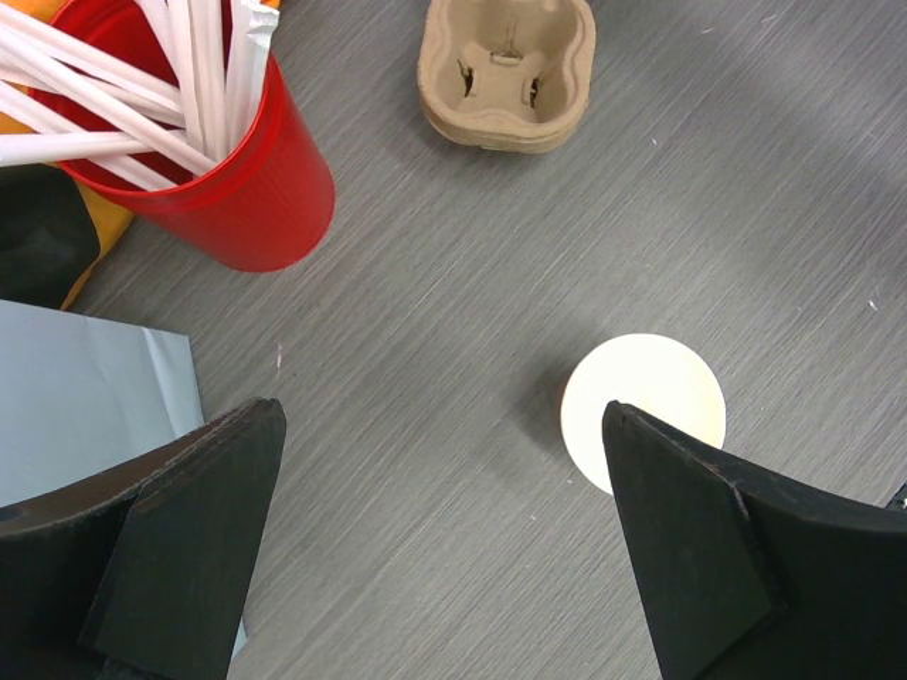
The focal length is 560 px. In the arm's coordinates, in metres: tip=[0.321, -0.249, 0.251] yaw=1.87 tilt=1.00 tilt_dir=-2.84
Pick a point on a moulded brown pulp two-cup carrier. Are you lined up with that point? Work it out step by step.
Moulded brown pulp two-cup carrier: pixel (505, 64)
Spot straight below the gripper: (445, 412)
Offset right in the picture ≈ 0.040 m
Offset up in the picture ≈ 0.236 m
Picture right, in the arm's axes = (cos(yaw), sin(yaw)) = (cos(1.87), sin(1.87)) = (-0.295, 0.956)
Picture up, in the arm's axes = (-sin(yaw), cos(yaw)) = (-0.956, -0.295)
Move = offset right × picture right + offset up × picture up = 0.040 × (-0.295, 0.956) + 0.236 × (-0.956, -0.295) = (-0.237, -0.031) m
Goal = tip + move = (0.321, -0.249) + (-0.237, -0.031) = (0.084, -0.280) m
Distance to move = √((-0.237)² + (-0.031)²) = 0.239 m
Lined up (within 0.02 m)? 0.239 ≥ 0.02, so no
